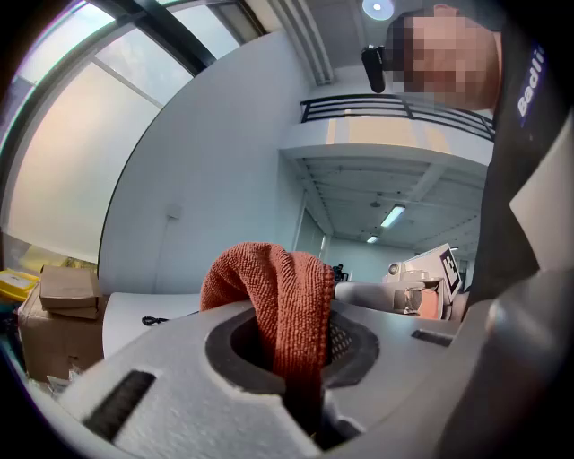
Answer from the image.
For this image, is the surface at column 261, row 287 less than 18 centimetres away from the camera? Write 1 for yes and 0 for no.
1
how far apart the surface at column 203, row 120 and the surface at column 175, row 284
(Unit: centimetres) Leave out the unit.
115.0
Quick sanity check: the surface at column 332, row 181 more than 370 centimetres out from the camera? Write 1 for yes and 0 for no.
0
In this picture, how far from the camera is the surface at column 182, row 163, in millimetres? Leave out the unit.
678
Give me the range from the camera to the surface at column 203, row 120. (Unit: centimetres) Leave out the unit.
70.7
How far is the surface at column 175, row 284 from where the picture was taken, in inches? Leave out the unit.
28.7
